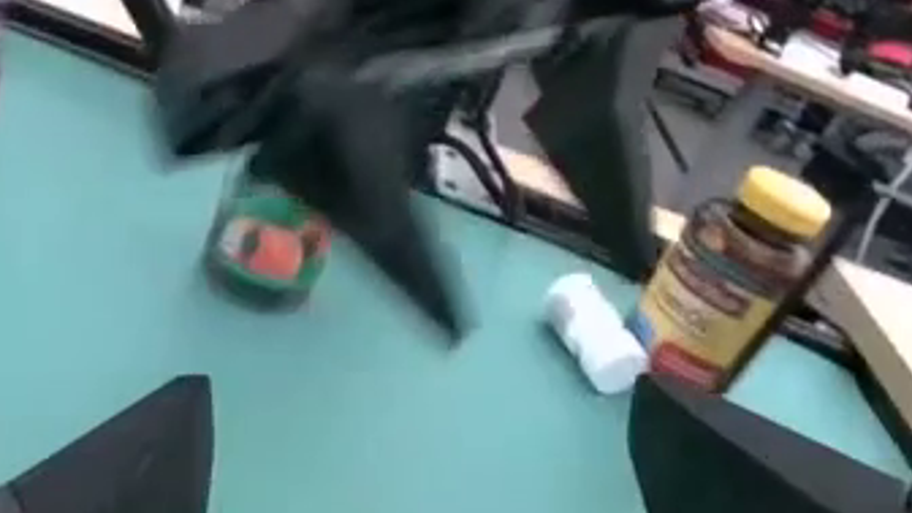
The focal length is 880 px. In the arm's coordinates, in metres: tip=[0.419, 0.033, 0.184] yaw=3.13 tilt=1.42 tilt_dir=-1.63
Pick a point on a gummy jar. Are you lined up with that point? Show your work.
Gummy jar: pixel (272, 251)
Spot straight below the gripper: below the picture
Offset right in the picture ≈ 0.006 m
Offset up in the picture ≈ 0.284 m
Picture right, in the arm's axes = (cos(yaw), sin(yaw)) = (cos(3.13), sin(3.13)) = (-1.000, 0.012)
Picture up, in the arm's axes = (-sin(yaw), cos(yaw)) = (-0.012, -1.000)
Move = offset right · picture right + offset up · picture up = 0.006 · (-1.000, 0.012) + 0.284 · (-0.012, -1.000) = (-0.009, -0.284) m
Goal = tip + move = (0.419, 0.033) + (-0.009, -0.284) = (0.410, -0.251) m
Distance to move = √((-0.009)² + (-0.284)²) = 0.284 m
Lined up (within 0.02 m)? 0.284 ≥ 0.02, so no
